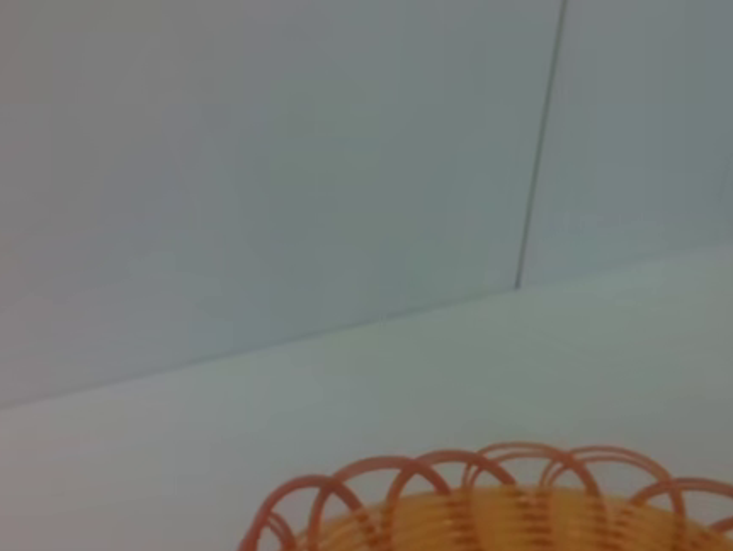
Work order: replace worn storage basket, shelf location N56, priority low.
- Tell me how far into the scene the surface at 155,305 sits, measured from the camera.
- 47.7 cm
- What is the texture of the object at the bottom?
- Woven, like wicker
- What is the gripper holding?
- No gripper is visible
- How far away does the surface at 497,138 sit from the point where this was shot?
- 62.0 cm
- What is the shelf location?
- N56
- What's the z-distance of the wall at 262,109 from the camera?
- 48.7 cm
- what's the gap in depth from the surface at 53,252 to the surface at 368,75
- 9.6 cm
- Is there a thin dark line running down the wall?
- Yes
